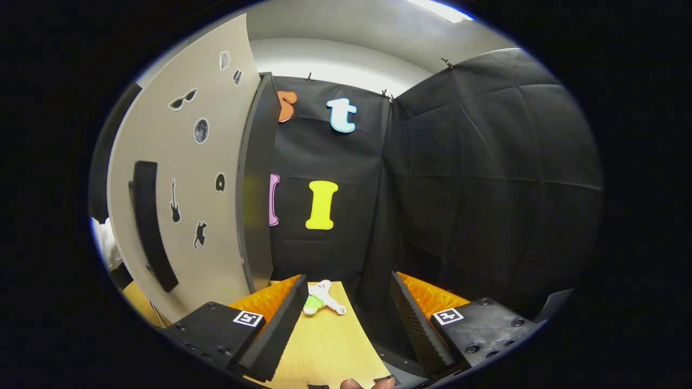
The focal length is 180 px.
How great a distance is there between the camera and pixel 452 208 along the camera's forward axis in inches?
22.99

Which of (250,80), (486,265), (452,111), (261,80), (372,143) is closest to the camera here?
(250,80)

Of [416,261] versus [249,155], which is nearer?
[249,155]

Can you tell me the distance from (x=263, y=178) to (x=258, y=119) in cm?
24.2

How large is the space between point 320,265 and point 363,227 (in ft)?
1.301

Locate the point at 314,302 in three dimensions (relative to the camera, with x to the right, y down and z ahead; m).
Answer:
(-0.123, 0.452, 0.546)

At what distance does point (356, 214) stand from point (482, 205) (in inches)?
29.45

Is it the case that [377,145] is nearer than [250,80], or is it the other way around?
[250,80]

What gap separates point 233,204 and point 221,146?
0.166 m

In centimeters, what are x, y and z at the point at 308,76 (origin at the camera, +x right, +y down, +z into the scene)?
(-25.4, -92.0, 86.6)

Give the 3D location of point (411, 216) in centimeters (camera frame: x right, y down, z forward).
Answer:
(31.7, 10.4, 81.0)

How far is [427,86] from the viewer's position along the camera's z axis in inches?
27.71

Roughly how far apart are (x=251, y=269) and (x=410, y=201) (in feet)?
2.486

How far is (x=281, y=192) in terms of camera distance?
89.9cm

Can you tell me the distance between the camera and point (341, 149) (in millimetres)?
1002

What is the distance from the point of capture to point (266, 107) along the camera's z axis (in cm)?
44.3

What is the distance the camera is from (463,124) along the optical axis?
52.9cm

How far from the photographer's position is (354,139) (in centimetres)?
102.1

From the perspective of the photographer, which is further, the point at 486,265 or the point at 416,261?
the point at 416,261

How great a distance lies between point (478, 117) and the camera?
0.450 metres

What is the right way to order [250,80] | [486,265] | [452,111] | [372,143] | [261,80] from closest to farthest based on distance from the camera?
[250,80] → [261,80] → [486,265] → [452,111] → [372,143]

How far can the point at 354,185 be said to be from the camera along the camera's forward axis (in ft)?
3.471

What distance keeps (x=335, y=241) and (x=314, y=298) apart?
514 mm
